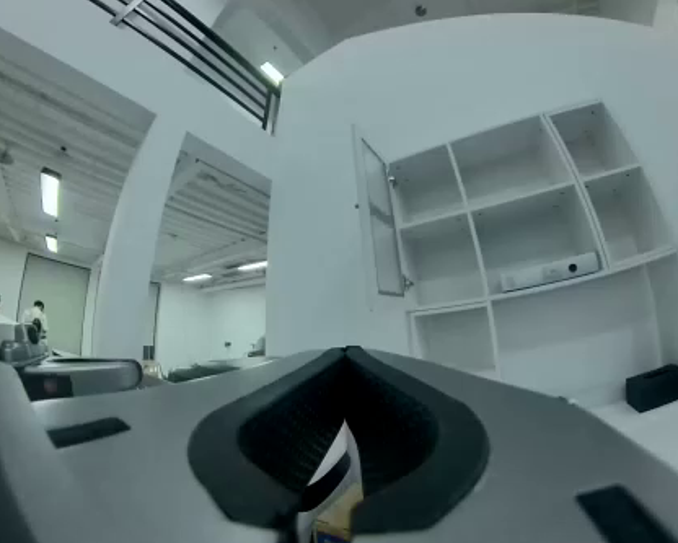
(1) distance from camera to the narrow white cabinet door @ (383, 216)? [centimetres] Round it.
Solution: 85 centimetres.
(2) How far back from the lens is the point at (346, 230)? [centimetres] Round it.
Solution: 140 centimetres.
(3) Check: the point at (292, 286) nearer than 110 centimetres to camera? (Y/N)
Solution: N.
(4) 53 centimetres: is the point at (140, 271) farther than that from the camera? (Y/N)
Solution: Y.
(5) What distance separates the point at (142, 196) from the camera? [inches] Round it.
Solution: 40 inches.
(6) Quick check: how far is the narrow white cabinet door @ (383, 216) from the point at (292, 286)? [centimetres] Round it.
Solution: 89 centimetres.
